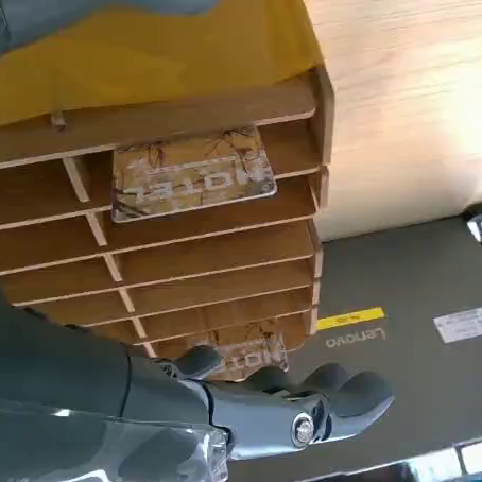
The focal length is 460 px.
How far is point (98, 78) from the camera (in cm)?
17.0
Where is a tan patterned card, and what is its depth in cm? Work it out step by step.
Pixel: (192, 173)
Edges: (113, 186), (268, 159)
Size in pixels = sqrt((268 - 113)**2 + (186 - 159)**2) = 157 px
Physical size ~ 5.5 cm
Depth = focal length * physical size / size in pixels = 460 * 5.5 / 157 = 16.1 cm
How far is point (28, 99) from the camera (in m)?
0.17
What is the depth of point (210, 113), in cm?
17.7
